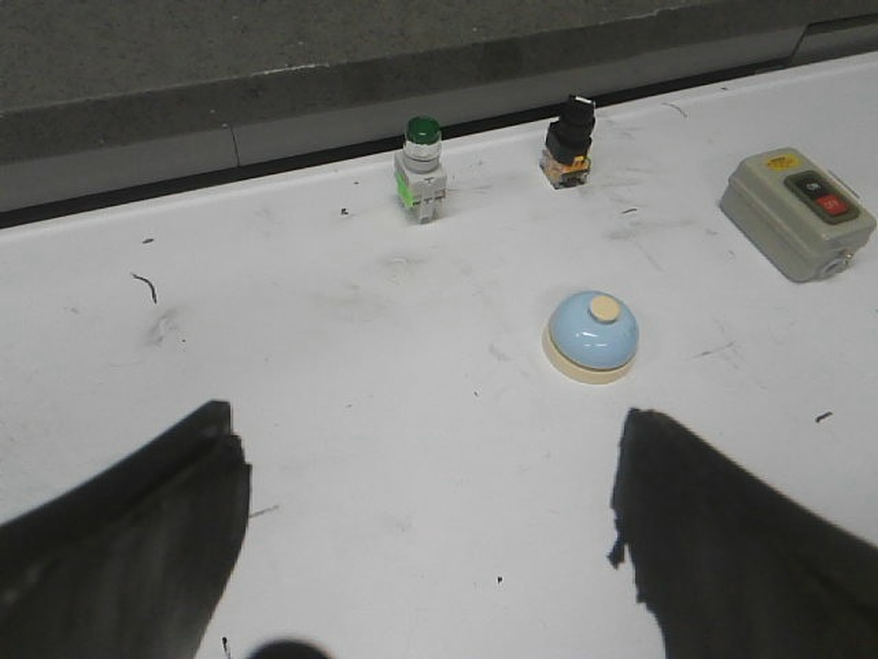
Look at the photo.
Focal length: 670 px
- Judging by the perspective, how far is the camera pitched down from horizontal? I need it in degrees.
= 53
